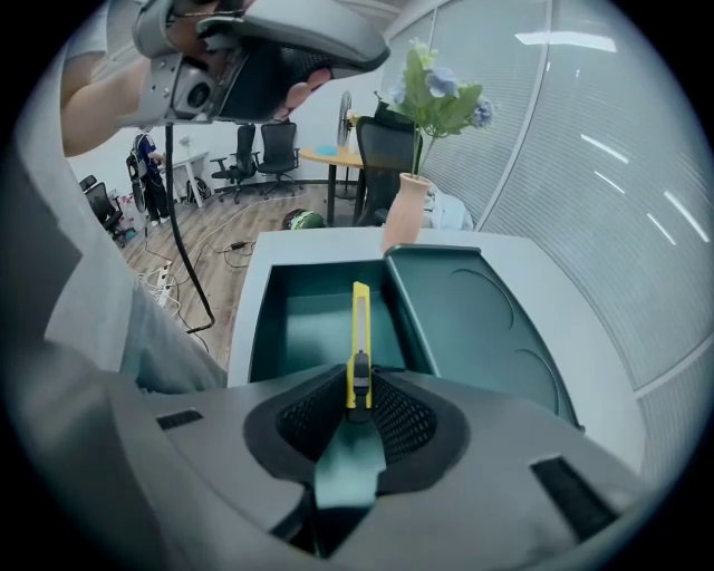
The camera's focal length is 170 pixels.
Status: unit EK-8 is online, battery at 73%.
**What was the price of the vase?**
The photo cannot show that.

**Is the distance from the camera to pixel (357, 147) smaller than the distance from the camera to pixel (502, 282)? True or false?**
False.

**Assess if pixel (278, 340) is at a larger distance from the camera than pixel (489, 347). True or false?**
True.

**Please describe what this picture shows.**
A gripper holds a yellow utility knife over a dark green box on a white table, with a vase of flowers and an office area with chairs in the background.

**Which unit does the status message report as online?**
EK-8

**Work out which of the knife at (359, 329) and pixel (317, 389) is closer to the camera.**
Pixel (317, 389).

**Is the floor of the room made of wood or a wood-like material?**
Yes, the floor has a wood-like appearance.

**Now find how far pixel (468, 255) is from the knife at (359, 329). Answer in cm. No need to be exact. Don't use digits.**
Seventeen centimetres.

